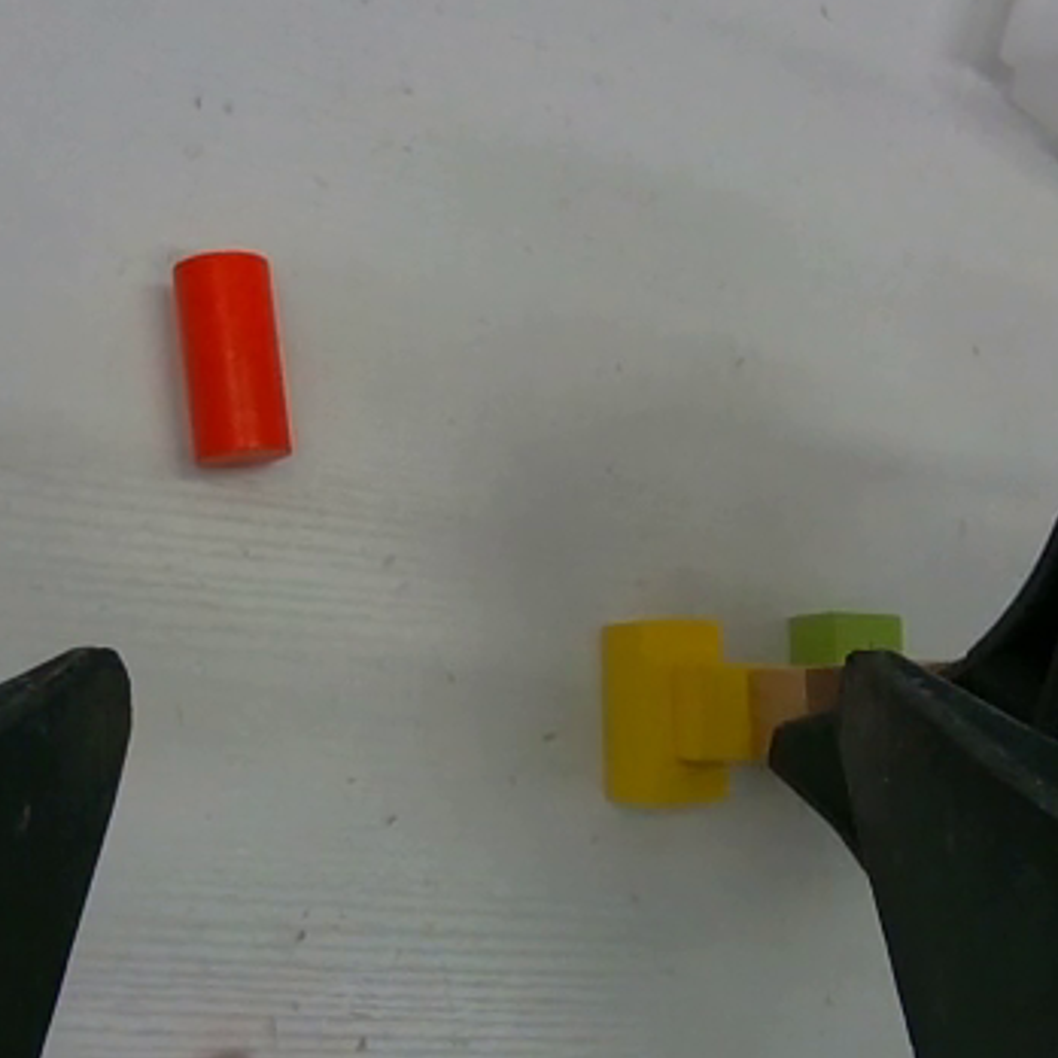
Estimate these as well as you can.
Input: If you cut the picture in two and binned the half without the red cylinder at <229, 338>, which half, right or left, did you bin?
Output: right
Input: If the photo were flipped vertically, which side would the red cylinder at <229, 338> be on, right or left?
Output: left
